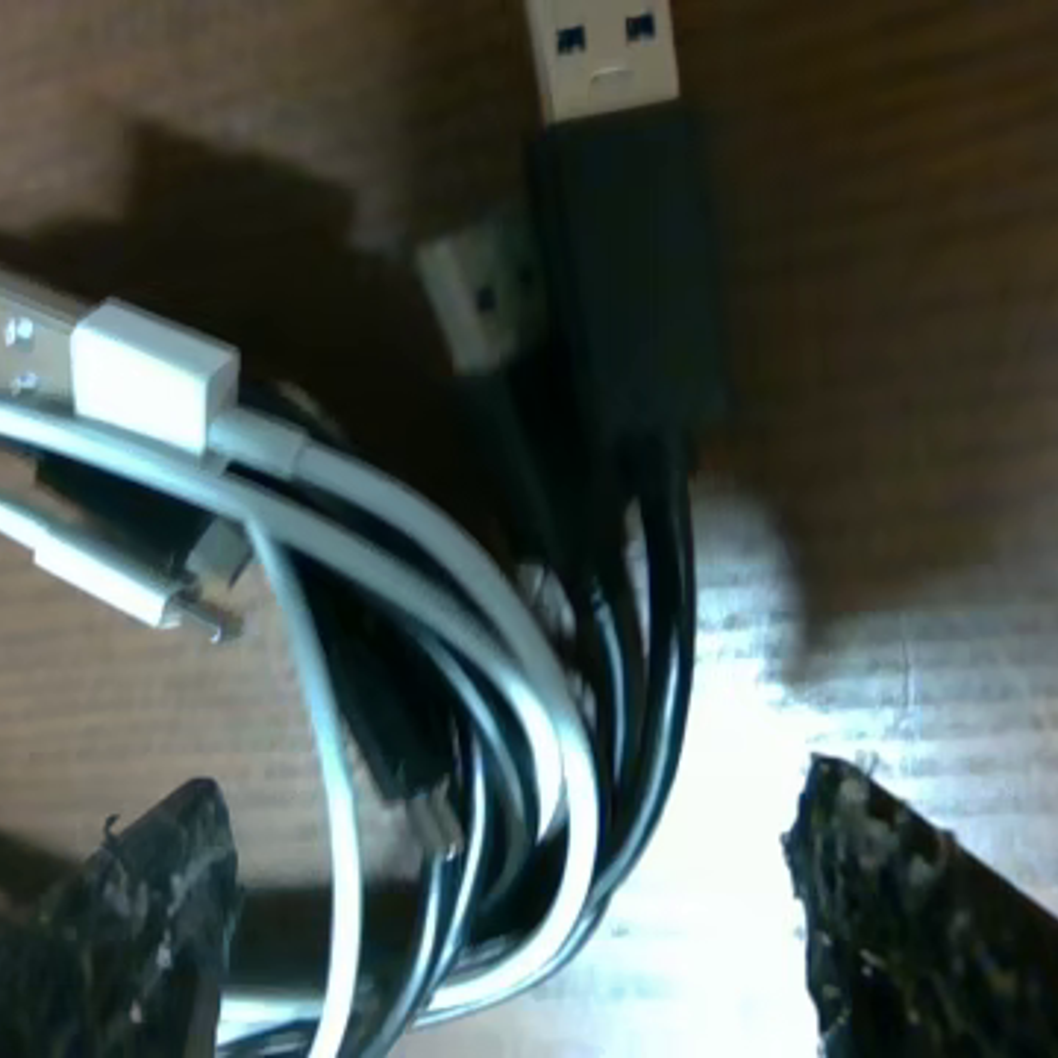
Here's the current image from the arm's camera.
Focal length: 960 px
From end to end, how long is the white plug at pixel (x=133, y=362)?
0.016 meters
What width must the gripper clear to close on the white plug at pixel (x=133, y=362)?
0.011 meters
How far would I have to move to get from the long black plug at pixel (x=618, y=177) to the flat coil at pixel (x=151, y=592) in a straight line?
0.065 meters
